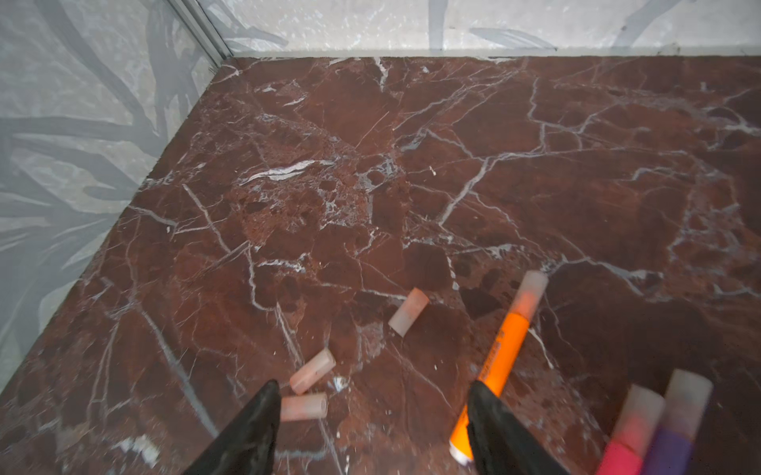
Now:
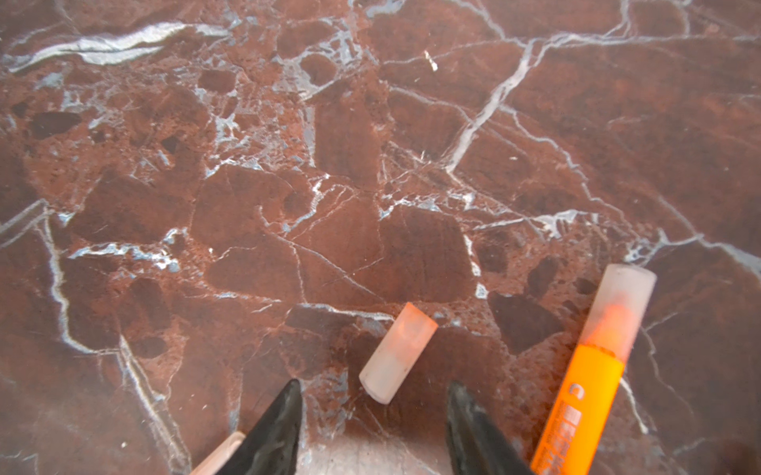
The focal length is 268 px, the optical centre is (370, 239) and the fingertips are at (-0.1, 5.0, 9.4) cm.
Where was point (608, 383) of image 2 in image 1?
[519, 329]
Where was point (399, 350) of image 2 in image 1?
[408, 309]
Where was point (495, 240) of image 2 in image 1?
[464, 259]
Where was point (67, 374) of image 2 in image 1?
[253, 319]
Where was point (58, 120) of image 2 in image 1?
[257, 205]
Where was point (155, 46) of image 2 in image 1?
[301, 171]
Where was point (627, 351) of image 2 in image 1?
[532, 315]
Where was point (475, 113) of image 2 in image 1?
[455, 195]
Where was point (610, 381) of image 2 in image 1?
[520, 329]
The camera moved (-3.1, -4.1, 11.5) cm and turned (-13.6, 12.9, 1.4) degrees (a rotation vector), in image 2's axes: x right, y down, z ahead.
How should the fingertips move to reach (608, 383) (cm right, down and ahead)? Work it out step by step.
In image 1: (519, 329)
Lens distortion: small
Corrected for the turn = (519, 329) rotated by (13.6, -12.9, -1.4) degrees = (444, 255)
Parallax in x = 444 - 608 = -164 px
Pixels from centre = 444 - 370 = 74 px
Depth = (focal length * move right - pixels from centre * move ahead) / parallax = (268 * (-3.1) - 74 * 11.5) / (-164) = (-830.8 - 851) / (-164) = -1681.8 / (-164) = 10.3 cm
Right of the camera ≈ 9.2 cm
Down from the camera ≈ 5.2 cm
Offset = (right, down, depth) - fingertips = (9.2, 5.2, 10.3) - (-0.1, 5.0, 9.4) = (9.3, 0.2, 0.9) cm
Between the fingers? no
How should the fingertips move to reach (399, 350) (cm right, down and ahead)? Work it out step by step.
In image 1: (408, 309)
Lens distortion: small
Corrected for the turn = (408, 309) rotated by (13.6, -12.9, -1.4) degrees = (348, 243)
Parallax in y = 243 - 350 = -107 px
Pixels from centre = 243 - 239 = 4 px
Depth = (focal length * move down - pixels from centre * move ahead) / parallax = (268 * (-4.1) - 4 * 11.5) / (-107) = (-1098.8 - 46) / (-107) = -1144.8 / (-107) = 10.7 cm
Right of the camera ≈ 1.2 cm
Down from the camera ≈ 4.2 cm
Offset = (right, down, depth) - fingertips = (1.2, 4.2, 10.7) - (-0.1, 5.0, 9.4) = (1.3, -0.8, 1.3) cm
Between the fingers? no
